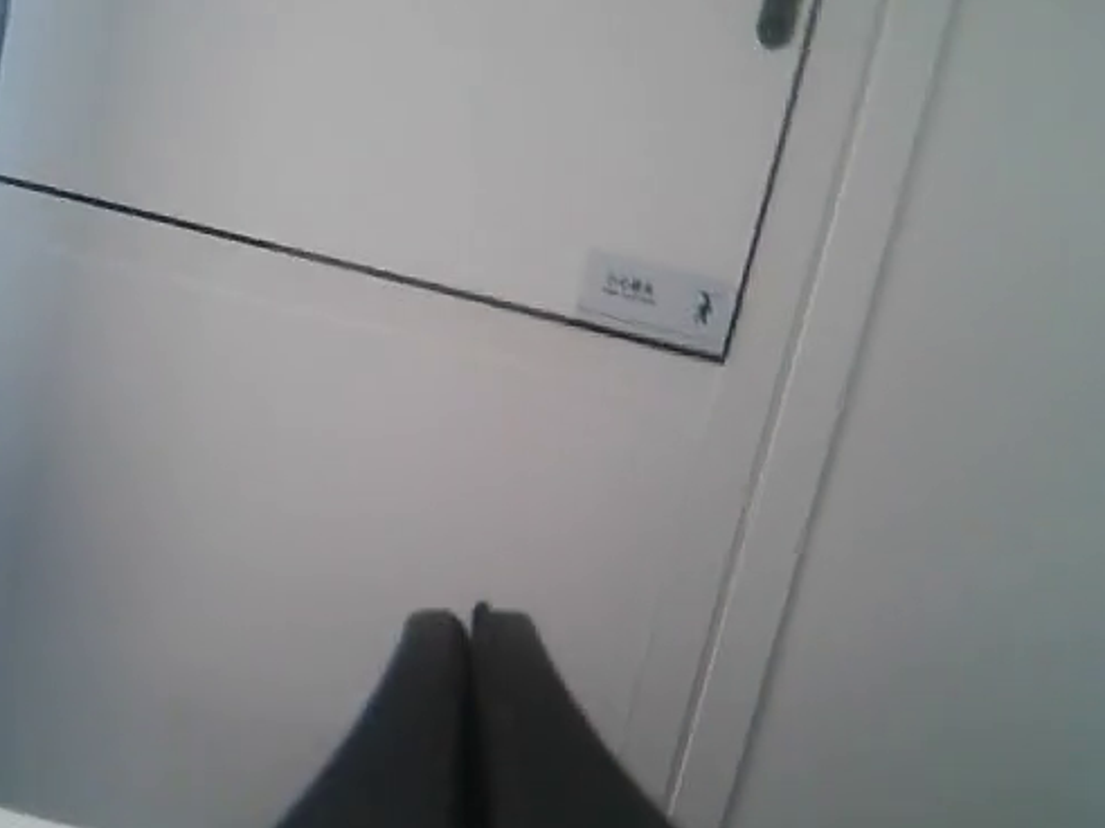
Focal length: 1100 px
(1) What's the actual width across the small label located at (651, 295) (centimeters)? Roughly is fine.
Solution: 7 centimeters
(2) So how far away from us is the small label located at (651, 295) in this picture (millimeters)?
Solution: 1143 millimeters
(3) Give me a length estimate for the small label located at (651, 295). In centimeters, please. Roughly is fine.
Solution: 16 centimeters
